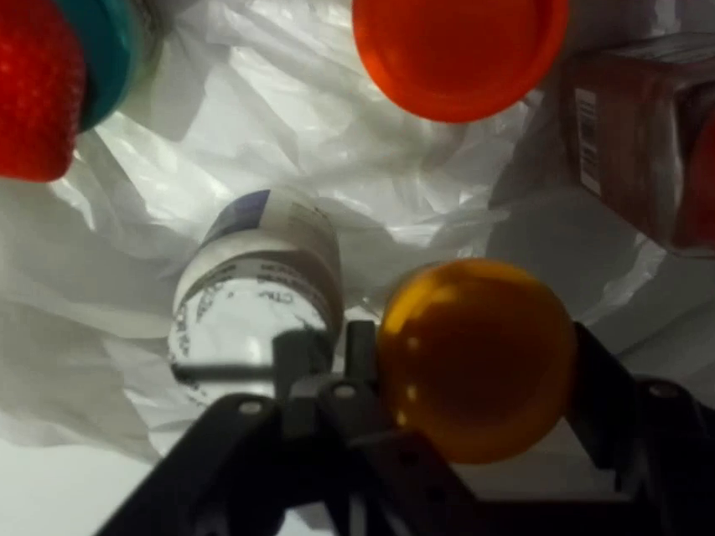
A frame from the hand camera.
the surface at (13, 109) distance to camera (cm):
12.4
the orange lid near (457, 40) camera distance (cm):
15.1
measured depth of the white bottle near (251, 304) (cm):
14.4
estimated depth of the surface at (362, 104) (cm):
20.1
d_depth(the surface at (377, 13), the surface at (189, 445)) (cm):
4.3
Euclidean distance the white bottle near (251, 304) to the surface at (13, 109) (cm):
6.3
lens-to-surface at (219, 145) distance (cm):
20.4
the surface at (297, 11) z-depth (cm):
19.1
